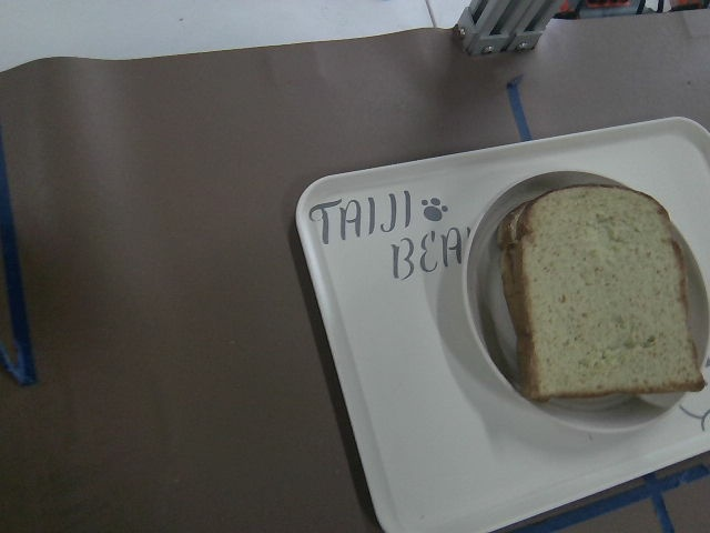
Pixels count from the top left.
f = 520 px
How far does point (492, 446) lie from the point of view of this shot, in inches? Round it.
=> ~14 inches
How far into the scene is point (657, 128), counting from the camera, in inches? Round it.
=> ~18 inches
Tell me the distance from the camera to point (143, 158). (Unit: inches) Round it.
=> ~15 inches
Find the distance between point (163, 47) and the camera. (Unit: inches) Round it.
=> ~16 inches
how about point (102, 39), is it farther than 10 inches from the camera
(Y/N)
=> Y
I want to know how far point (391, 241) is from the camera. (Unit: inches) Round it.
=> ~15 inches
